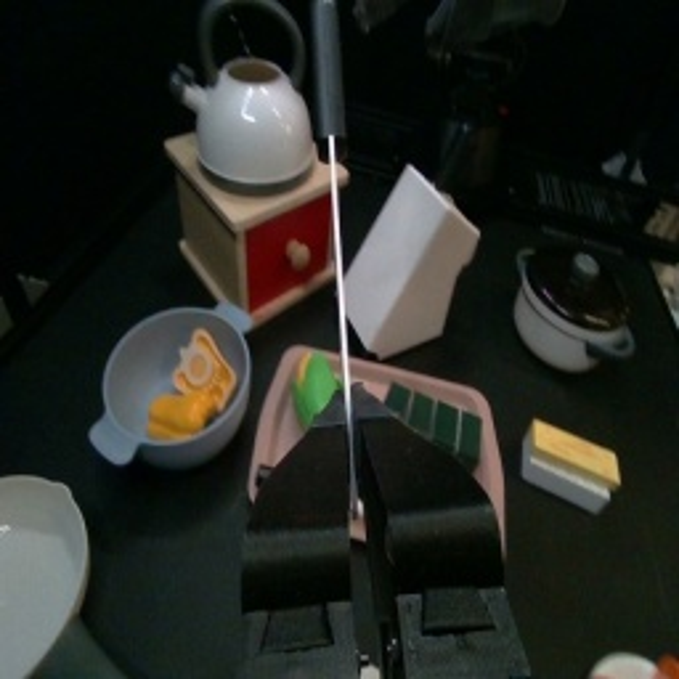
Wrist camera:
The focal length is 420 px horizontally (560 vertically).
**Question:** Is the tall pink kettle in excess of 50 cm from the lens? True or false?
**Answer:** No tall pink kettle in this image.

**Question:** Distance of the spot at pixel column 184, row 616 from the lens in centimetres? Number only.
**Answer:** 27.3

**Question:** Find a white kettle. Give the pixel, then the depth in centimetres.
**Answer:** column 253, row 107, 36.6 cm

**Question:** Along the viewing direction, how far away is the spot at pixel column 35, row 547 in centimetres? Number only.
**Answer:** 28.2

**Question:** Kindly provide the distance between the red box at column 266, row 226 and the spot at pixel column 492, row 460. Measure in centimetres. Number only.
**Answer:** 25.7

